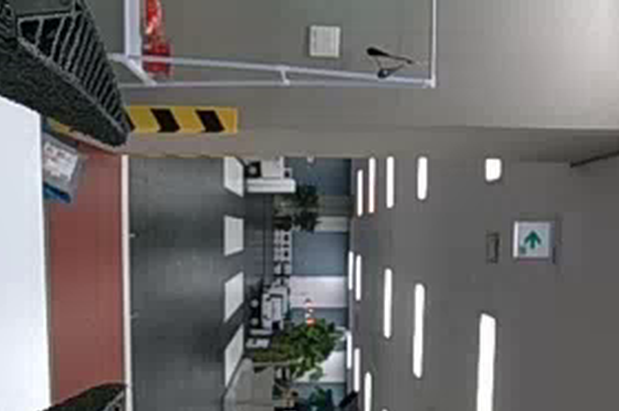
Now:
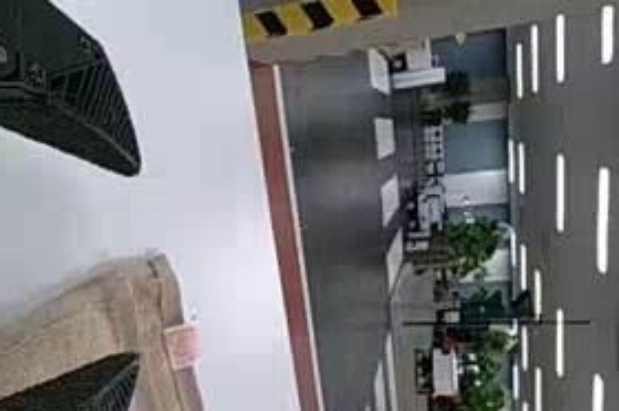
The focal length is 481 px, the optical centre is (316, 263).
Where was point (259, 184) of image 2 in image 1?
[35, 268]
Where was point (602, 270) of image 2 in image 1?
[417, 375]
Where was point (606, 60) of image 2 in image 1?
[421, 197]
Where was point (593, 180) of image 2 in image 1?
[412, 293]
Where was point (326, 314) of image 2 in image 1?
[149, 408]
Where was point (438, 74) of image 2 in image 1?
[289, 184]
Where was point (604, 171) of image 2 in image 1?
[419, 286]
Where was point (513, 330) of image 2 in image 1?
out of view
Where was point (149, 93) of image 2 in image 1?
out of view
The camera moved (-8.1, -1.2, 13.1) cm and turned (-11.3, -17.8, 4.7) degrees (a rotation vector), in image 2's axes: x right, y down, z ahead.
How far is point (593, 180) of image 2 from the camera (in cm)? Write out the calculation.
In image 1: (412, 293)
Lens distortion: small
With the camera's turn undone = (412, 293) rotated by (11.3, 17.8, -4.7) degrees = (584, 179)
Disparity in x = 584 - 593 = -9 px, too small to triangulate
Depth by eye ≈ 607.4 cm
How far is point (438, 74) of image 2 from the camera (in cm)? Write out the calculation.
In image 1: (289, 184)
Lens distortion: small
With the camera's turn undone = (289, 184) rotated by (11.3, 17.8, -4.7) degrees = (433, 73)
Disparity in x = 433 - 438 = -5 px, too small to triangulate
Depth by eye ≈ 838.0 cm
